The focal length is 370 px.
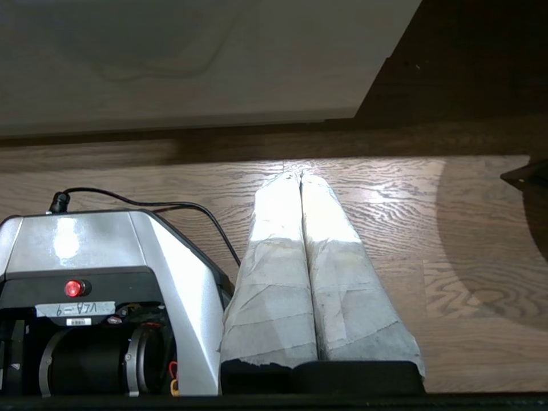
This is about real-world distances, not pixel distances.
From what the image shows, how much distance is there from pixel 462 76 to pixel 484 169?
9.16 inches

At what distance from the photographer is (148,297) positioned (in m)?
0.58

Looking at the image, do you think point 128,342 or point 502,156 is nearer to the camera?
point 128,342

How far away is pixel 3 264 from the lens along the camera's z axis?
0.58m

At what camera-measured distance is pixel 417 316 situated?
820mm

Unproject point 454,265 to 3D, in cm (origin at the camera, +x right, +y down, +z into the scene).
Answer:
(41.0, 13.5, 83.1)

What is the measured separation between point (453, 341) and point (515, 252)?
249mm

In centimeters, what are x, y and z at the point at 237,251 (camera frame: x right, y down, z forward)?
(-8.4, 10.4, 82.5)

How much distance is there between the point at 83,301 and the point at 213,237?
31.8cm

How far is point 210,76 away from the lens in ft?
2.03

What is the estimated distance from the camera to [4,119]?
0.75 m

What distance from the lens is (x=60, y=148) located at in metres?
0.87

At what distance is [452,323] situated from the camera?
82.0 centimetres

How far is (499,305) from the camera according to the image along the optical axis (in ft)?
2.71

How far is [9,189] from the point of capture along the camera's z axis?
33.89 inches

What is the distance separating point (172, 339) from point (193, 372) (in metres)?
0.08

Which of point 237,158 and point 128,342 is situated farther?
point 237,158

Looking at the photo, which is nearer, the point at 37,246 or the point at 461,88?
the point at 37,246

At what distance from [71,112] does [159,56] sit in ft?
1.00

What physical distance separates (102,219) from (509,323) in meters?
0.88

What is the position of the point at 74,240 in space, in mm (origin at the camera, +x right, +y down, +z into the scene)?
(-324, 57, 583)
